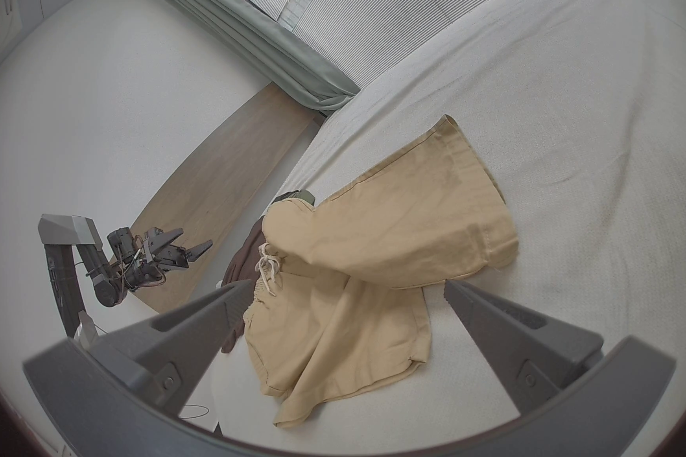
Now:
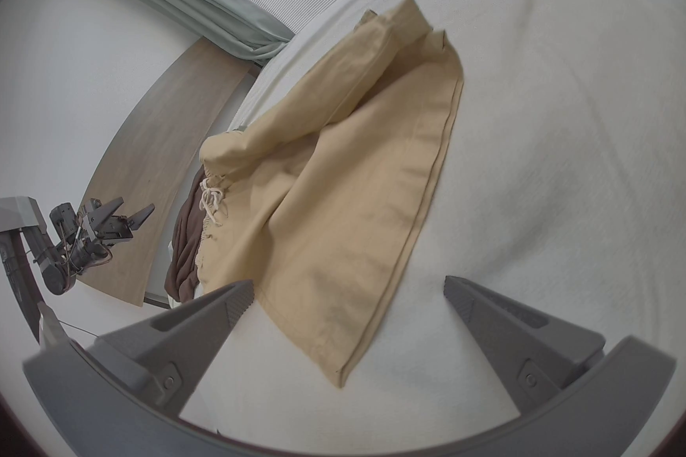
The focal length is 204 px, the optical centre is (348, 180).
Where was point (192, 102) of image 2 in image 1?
[257, 145]
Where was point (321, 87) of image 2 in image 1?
[397, 260]
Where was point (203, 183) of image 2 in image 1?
[262, 248]
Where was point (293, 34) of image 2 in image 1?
[358, 88]
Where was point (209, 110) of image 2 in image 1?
[272, 154]
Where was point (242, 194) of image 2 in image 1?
[300, 279]
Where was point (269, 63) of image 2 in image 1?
[333, 115]
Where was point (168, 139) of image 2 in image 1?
[231, 176]
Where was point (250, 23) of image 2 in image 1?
[318, 75]
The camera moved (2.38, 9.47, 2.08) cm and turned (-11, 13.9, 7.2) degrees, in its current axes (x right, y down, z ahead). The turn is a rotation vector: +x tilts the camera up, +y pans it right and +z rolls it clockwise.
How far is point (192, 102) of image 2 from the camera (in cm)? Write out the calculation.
Same point in image 1: (257, 145)
Lens distortion: too large to triangulate
Depth by eye ≈ 85.9 cm
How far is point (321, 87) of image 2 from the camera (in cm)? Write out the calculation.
Same point in image 1: (397, 260)
Lens distortion: small
Corrected for the turn = (397, 260) rotated by (11, -13.9, -7.2) degrees = (352, 213)
Parallax in y = 213 − 87 = 126 px
Pixels from centre = 213 − 180 = 33 px
Depth = (focal length × move down − pixels from centre × move ahead) ÷ parallax = (204 × 9.47 − 33 × 2.08) ÷ 126 = (1931.88 − 68.64) ÷ 126 = 1863.24 ÷ 126 = 14.8 cm
